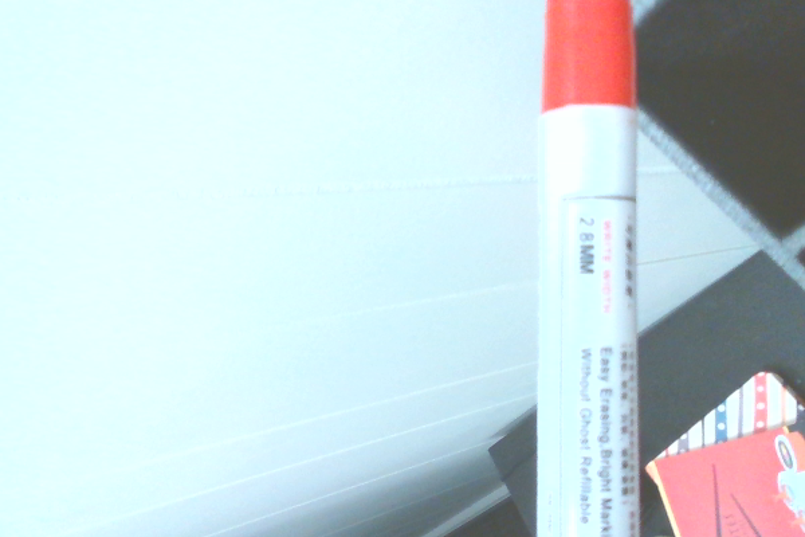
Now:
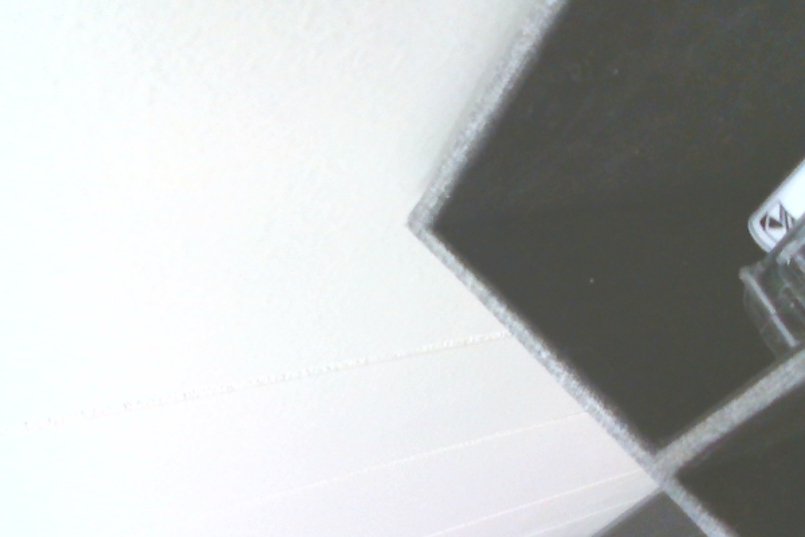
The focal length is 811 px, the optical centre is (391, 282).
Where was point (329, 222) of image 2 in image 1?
[503, 38]
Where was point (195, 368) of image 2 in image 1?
[353, 167]
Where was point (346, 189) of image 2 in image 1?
[528, 9]
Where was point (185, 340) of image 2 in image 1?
[362, 136]
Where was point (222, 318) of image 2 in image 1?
[395, 119]
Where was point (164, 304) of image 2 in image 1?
[367, 94]
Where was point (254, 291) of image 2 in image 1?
[427, 97]
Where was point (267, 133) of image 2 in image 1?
out of view
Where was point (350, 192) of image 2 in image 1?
[529, 12]
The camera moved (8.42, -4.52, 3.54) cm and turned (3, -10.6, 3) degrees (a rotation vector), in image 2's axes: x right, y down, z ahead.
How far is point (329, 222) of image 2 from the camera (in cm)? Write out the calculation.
In image 1: (503, 38)
Lens distortion: small
Without the rotation = (503, 38) rotated by (-3, 10.6, -3) degrees = (646, 65)
Parallax in x = 646 - 329 = 317 px
Pixels from centre = 646 - 391 = 255 px
Depth = (focal length × move right - pixels from centre × move ahead) / parallax = (811 × 8.42 - 255 × 3.54) / 317 = (6828.62 - 902.7) / 317 = 5925.92 / 317 = 18.7 cm
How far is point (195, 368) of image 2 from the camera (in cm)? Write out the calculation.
In image 1: (353, 167)
Lens distortion: small
Without the rotation = (353, 167) rotated by (-3, 10.6, -3) degrees = (499, 208)
Parallax in x = 499 - 195 = 304 px
Pixels from centre = 499 - 391 = 108 px
Depth = (focal length × move right - pixels from centre × move ahead) / parallax = (811 × 8.42 - 108 × 3.54) / 304 = (6828.62 - 382.32) / 304 = 6446.3 / 304 = 21.2 cm
